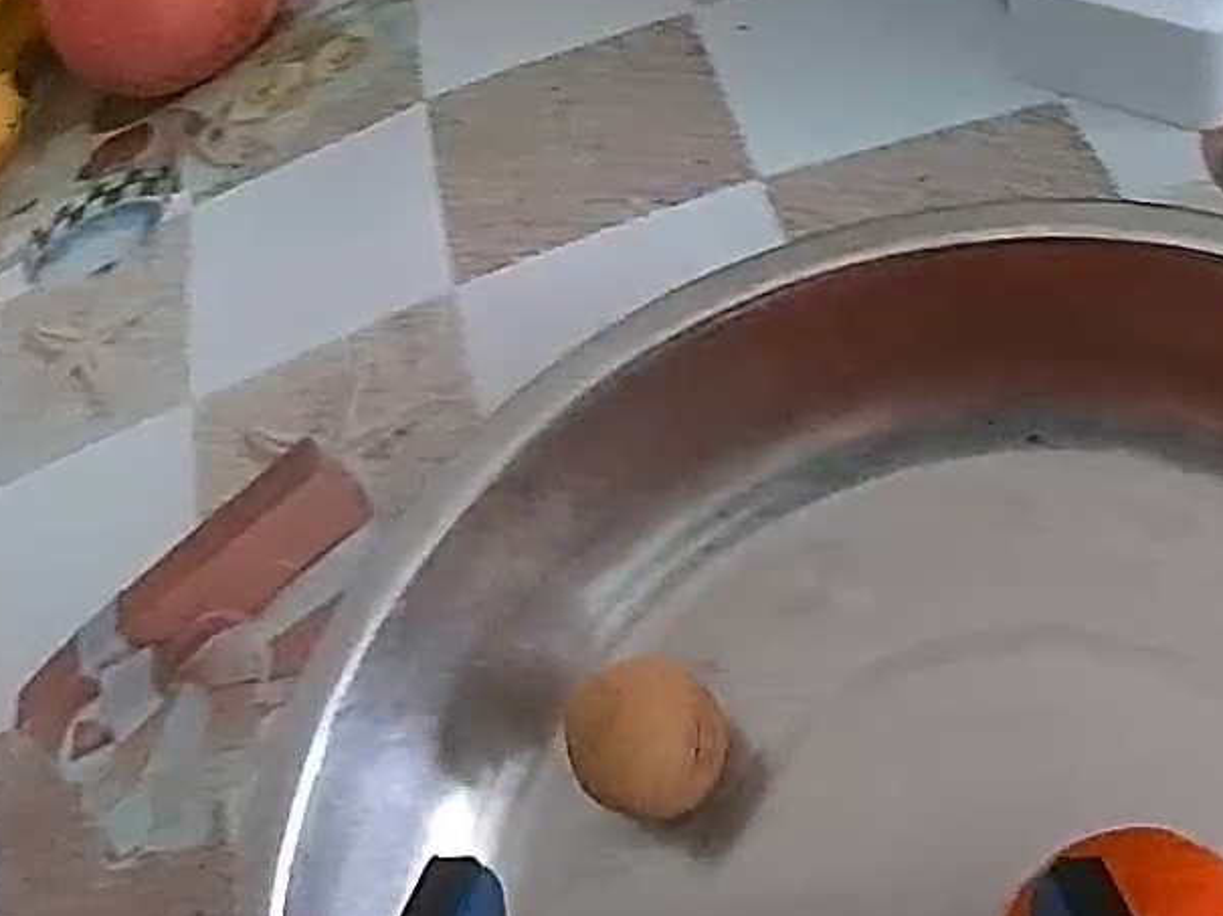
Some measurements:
Q: Is the claim 'the steel plate near (1025,534) is not on the left side of the photo' correct?
A: yes
Q: From which side should air be blown at the steel plate near (1025,534) to move it toward the photo's middle, left or right?
A: right
